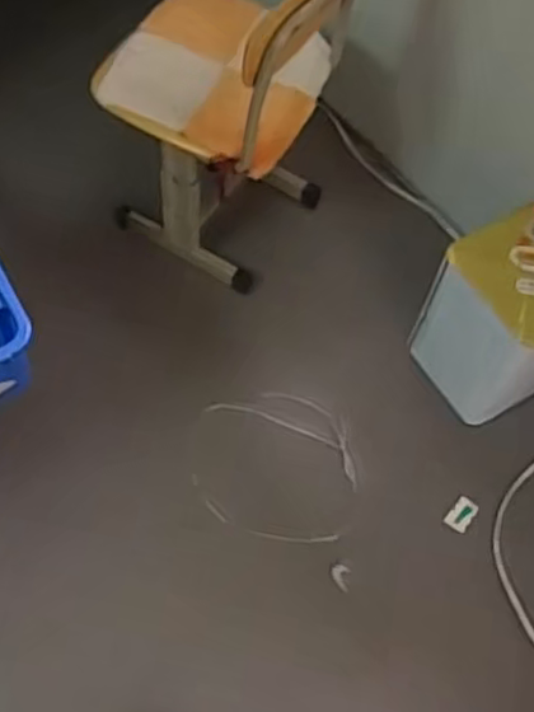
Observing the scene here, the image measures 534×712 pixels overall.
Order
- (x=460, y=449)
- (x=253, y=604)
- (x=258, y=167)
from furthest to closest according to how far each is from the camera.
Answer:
(x=253, y=604)
(x=460, y=449)
(x=258, y=167)

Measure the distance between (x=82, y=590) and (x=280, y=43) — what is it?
1476 mm

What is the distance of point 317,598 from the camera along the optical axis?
2019mm

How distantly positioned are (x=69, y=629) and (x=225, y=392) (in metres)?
0.747

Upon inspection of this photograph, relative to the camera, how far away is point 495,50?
1.762 m

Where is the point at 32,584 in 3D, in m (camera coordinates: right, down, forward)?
(-0.626, 0.606, 2.121)

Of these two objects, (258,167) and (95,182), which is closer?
(258,167)

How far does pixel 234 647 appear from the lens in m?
2.064

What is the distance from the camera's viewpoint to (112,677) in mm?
2088

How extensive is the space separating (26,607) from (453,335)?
1.299 m

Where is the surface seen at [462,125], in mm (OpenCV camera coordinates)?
(438, -527, 1931)

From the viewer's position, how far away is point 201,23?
170.0cm

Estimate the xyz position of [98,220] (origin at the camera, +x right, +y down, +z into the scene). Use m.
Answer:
(-0.455, -0.362, 2.159)

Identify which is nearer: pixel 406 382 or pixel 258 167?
pixel 258 167

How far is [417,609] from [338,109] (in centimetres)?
123.9

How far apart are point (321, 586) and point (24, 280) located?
111.6 centimetres

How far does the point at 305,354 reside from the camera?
6.763 ft

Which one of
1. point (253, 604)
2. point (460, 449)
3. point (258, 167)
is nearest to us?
point (258, 167)

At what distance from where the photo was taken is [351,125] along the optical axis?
2.138m

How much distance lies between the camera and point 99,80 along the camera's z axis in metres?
1.591

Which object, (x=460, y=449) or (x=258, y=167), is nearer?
(x=258, y=167)

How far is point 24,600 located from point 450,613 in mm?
1074

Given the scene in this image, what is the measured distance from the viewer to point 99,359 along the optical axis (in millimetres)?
2168
